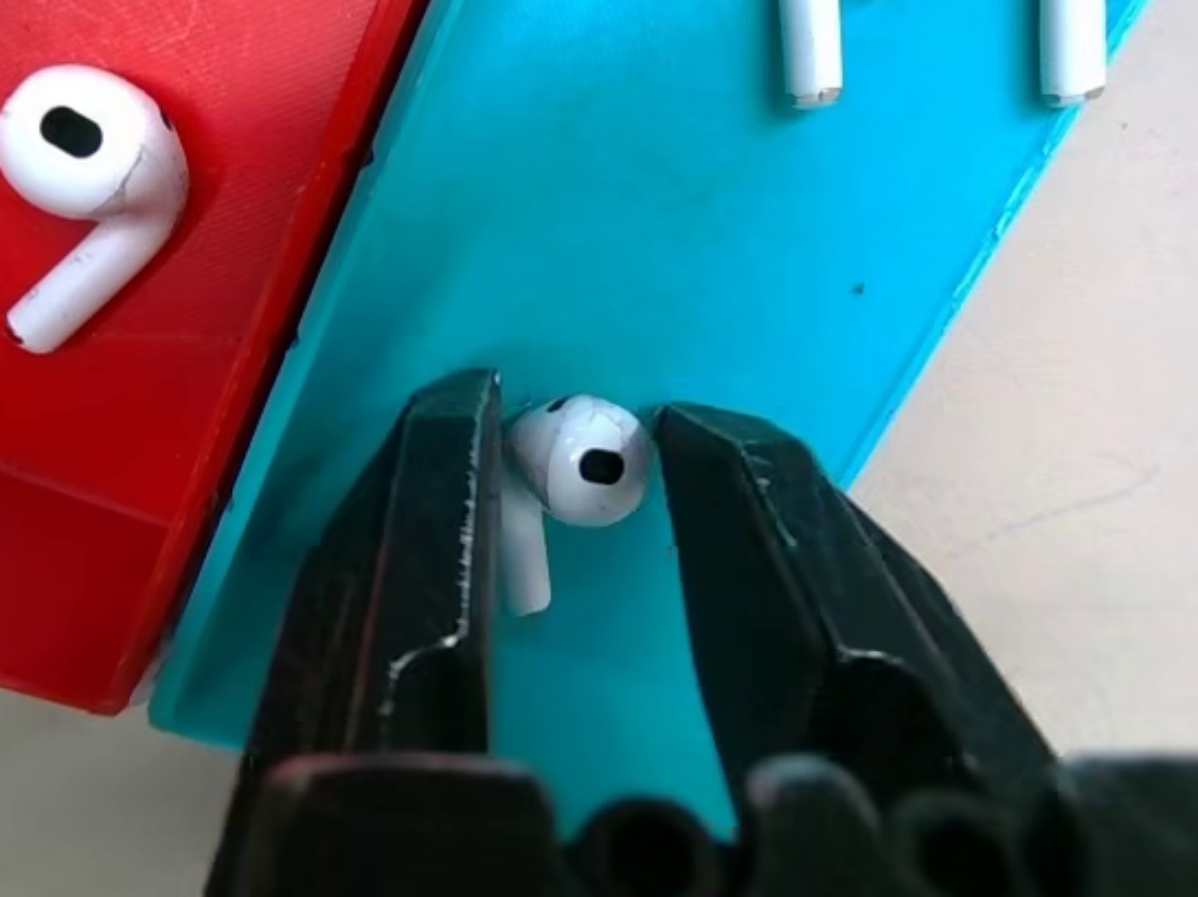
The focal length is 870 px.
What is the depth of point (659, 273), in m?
0.101
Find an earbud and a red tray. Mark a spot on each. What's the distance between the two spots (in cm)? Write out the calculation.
Earbud: pixel (88, 150), depth ≈ 8.1 cm
Red tray: pixel (20, 501), depth ≈ 9.8 cm
Gap in the image plane ≈ 3.9 cm
Depth gap = 9.8 - 8.1 = 1.7 cm
Straight-line distance = √(gap in the image plane² + depth gap²) = √(3.9² + 1.7²) = 4.3 cm
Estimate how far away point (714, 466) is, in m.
0.081
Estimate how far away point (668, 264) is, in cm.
10.0
